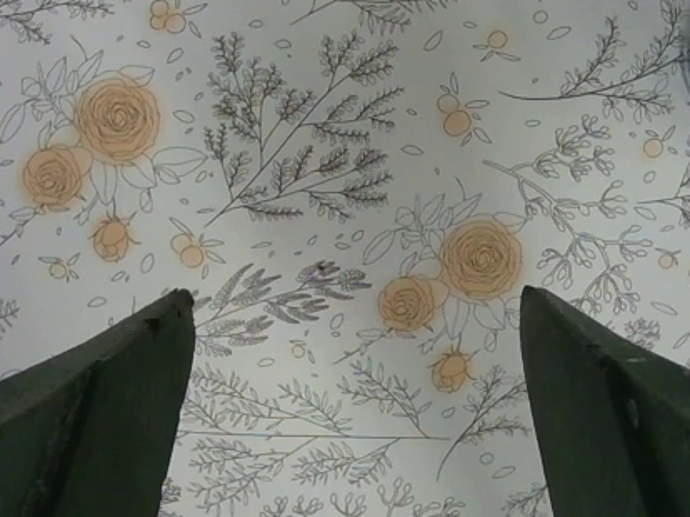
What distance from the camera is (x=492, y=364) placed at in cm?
31.7

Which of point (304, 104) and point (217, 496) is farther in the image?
point (217, 496)

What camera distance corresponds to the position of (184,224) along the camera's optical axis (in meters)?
0.308

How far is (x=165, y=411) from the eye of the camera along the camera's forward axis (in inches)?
5.11

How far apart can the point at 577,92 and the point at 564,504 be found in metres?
0.226

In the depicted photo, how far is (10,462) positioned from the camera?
2.93 inches

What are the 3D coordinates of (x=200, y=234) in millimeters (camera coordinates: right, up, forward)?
(-67, 12, 309)

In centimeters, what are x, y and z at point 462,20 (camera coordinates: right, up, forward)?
(5.4, 10.9, 29.3)

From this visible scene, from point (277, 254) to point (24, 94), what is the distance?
0.452 ft

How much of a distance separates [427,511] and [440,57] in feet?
0.721

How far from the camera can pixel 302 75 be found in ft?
0.975

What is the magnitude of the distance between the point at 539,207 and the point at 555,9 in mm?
92

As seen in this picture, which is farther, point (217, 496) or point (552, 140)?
point (217, 496)

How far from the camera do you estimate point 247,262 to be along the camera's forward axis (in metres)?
0.311

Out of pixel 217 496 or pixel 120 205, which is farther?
pixel 217 496

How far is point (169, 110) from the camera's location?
0.300 metres

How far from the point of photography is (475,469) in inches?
12.81

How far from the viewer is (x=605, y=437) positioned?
98 millimetres

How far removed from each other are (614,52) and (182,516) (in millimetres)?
304

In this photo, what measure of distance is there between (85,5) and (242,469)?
23.0cm

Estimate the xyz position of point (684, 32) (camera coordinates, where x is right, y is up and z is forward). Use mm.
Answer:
(158, 105, 292)
